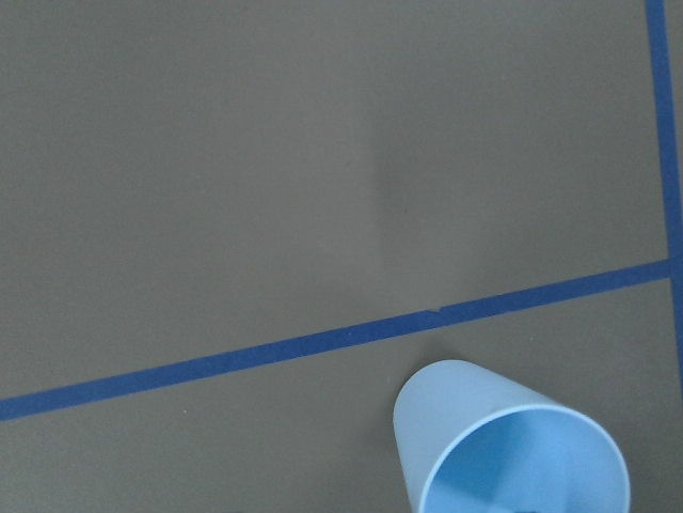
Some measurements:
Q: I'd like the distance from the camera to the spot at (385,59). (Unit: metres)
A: 0.230 metres
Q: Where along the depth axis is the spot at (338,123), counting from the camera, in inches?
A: 9.1 inches
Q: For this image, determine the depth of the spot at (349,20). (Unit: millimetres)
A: 226 millimetres
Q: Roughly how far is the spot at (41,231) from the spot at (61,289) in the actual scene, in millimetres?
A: 27 millimetres
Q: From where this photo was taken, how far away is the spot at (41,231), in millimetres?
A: 220 millimetres
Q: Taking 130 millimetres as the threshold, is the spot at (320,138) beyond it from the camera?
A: Yes
